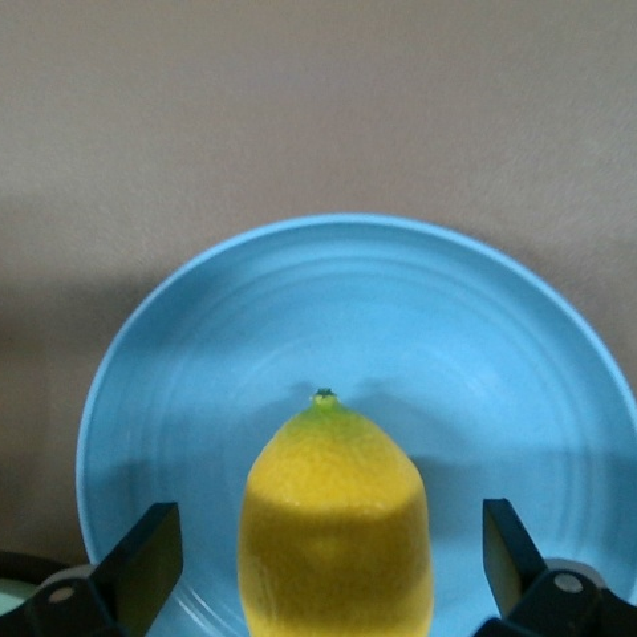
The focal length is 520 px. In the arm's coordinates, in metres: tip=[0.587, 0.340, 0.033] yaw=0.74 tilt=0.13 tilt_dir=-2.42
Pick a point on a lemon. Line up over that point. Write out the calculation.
Lemon: at (332, 543)
Spot straight below the gripper: (333, 507)
Offset right in the image ~ 0.004 m
Offset up in the image ~ 0.002 m
Image right, in the arm's axes = (cos(yaw), sin(yaw)) = (cos(0.74), sin(0.74)) = (0.738, 0.674)
Image up, in the arm's axes = (-sin(yaw), cos(yaw)) = (-0.674, 0.738)
Move = offset right * image right + offset up * image up = 0.004 * (0.738, 0.674) + 0.002 * (-0.674, 0.738) = (0.002, 0.004) m
New position = tip + move = (0.587, 0.340) + (0.002, 0.004) = (0.589, 0.344) m
Distance to move = sqrt(0.002**2 + 0.004**2) = 0.004 m
Lined up to begin with (within 0.02 m)? 0.004 < 0.02, so yes
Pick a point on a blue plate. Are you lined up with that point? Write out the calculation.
Blue plate: at (433, 332)
Spot straight below the gripper: (333, 507)
Offset right in the image ~ 0.032 m
Offset up in the image ~ 0.053 m
Image right, in the arm's axes = (cos(yaw), sin(yaw)) = (cos(0.74), sin(0.74)) = (0.738, 0.674)
Image up, in the arm's axes = (-sin(yaw), cos(yaw)) = (-0.674, 0.738)
Move = offset right * image right + offset up * image up = 0.032 * (0.738, 0.674) + 0.053 * (-0.674, 0.738) = (-0.012, 0.061) m
New position = tip + move = (0.587, 0.340) + (-0.012, 0.061) = (0.575, 0.401) m
Distance to move = sqrt((-0.012)**2 + 0.061**2) = 0.062 m
Lined up (within 0.02 m)? 0.062 >= 0.02, so no
